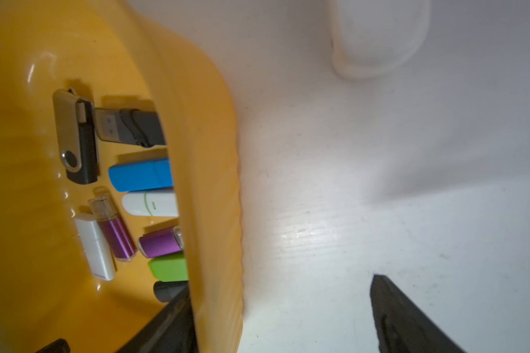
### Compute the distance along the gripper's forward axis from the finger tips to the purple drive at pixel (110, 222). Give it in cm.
5.5 cm

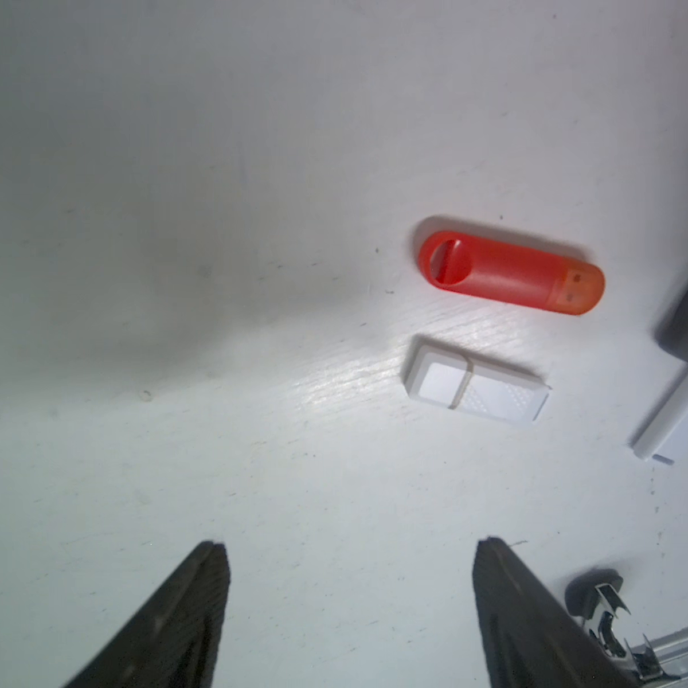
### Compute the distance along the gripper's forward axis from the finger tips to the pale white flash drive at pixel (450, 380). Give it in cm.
5.0 cm

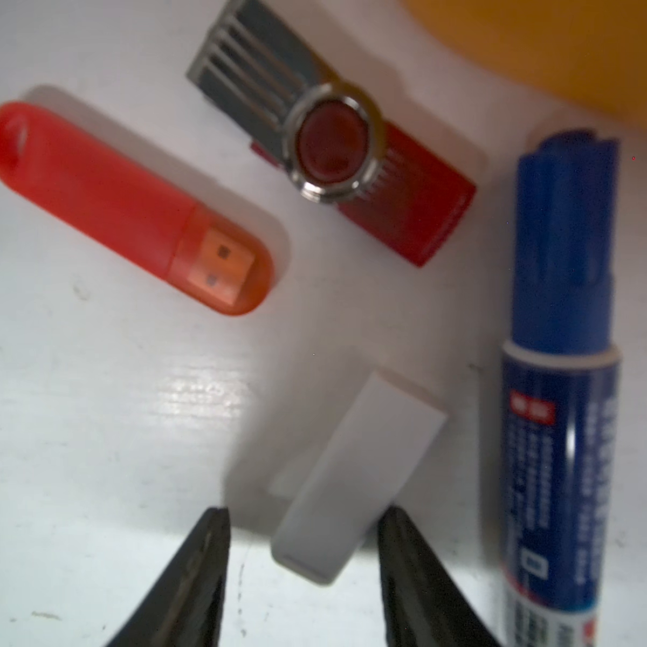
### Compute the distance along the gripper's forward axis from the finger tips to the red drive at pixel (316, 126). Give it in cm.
1.0 cm

